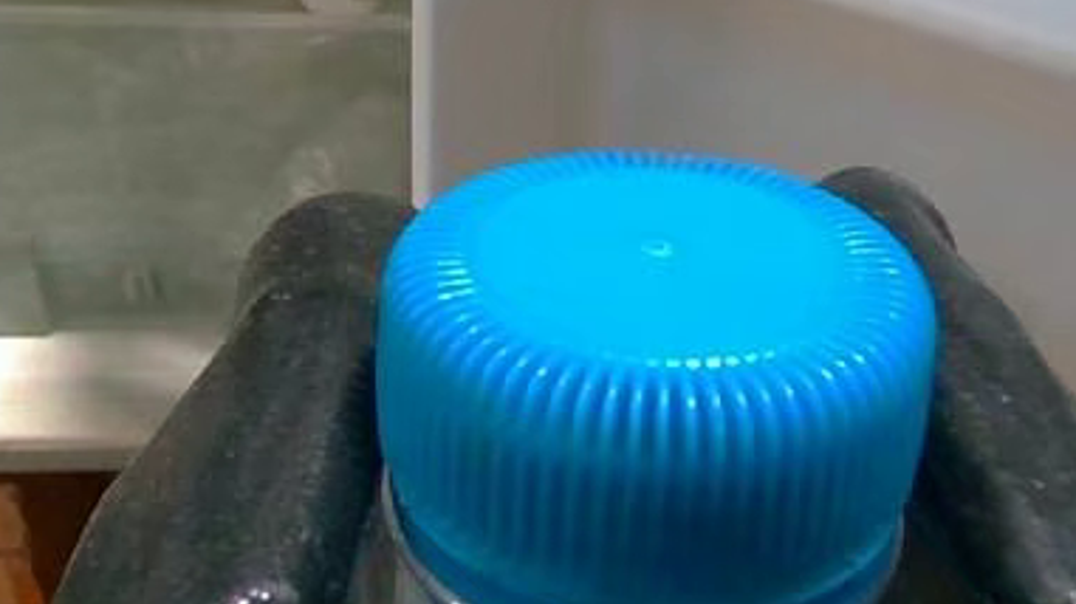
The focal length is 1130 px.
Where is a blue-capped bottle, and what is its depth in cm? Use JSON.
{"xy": [656, 362], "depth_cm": 5.9}
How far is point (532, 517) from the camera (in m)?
0.059
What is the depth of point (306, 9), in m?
0.599
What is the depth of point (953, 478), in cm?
6.4
